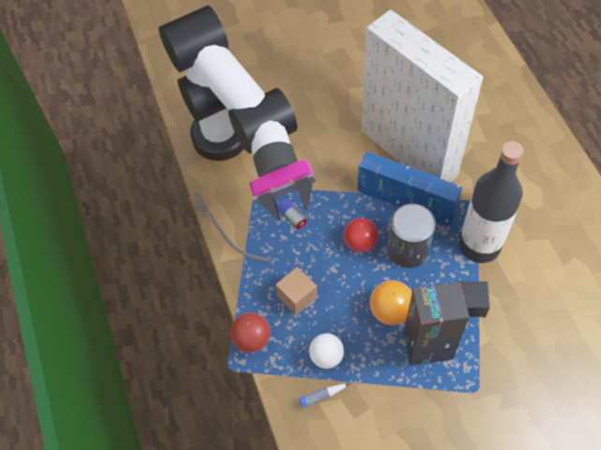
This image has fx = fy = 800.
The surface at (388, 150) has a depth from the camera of 1.56 meters.
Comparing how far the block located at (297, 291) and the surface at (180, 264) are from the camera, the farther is the surface at (180, 264).
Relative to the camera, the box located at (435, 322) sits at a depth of 1.19 meters.
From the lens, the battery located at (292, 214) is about 1.31 meters away.
